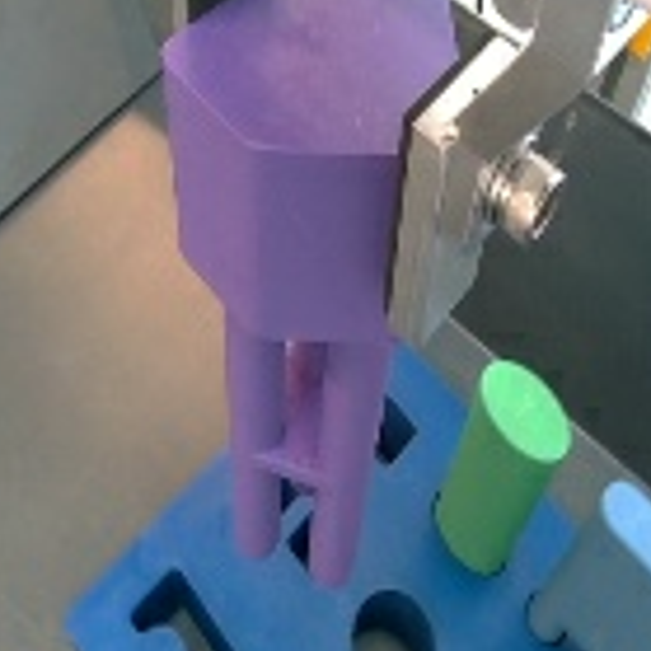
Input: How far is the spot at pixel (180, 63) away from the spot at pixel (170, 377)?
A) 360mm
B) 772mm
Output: A
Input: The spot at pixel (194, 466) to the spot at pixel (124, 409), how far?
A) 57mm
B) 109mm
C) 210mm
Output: A
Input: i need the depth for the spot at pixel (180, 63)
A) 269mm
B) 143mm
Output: B
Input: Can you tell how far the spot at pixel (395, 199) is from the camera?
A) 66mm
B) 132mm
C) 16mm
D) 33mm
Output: B
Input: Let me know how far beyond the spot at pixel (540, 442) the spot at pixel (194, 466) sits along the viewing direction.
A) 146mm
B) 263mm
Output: A
